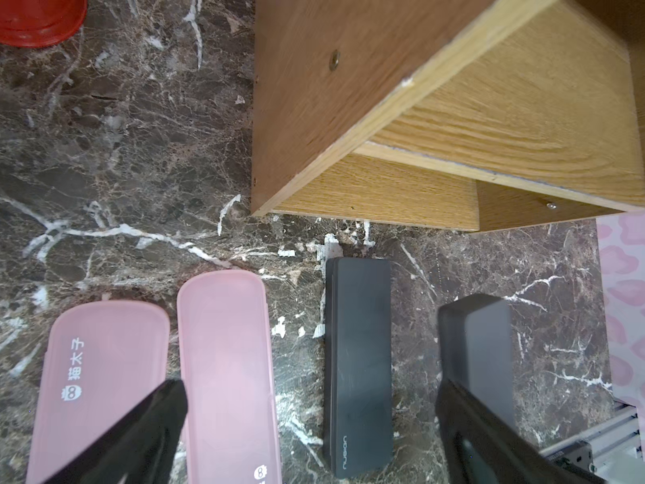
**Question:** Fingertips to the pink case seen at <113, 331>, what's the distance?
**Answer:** My estimate: 0.17 metres.

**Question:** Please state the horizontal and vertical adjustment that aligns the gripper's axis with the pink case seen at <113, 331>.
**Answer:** It's 0.14 metres left and 0.05 metres down.

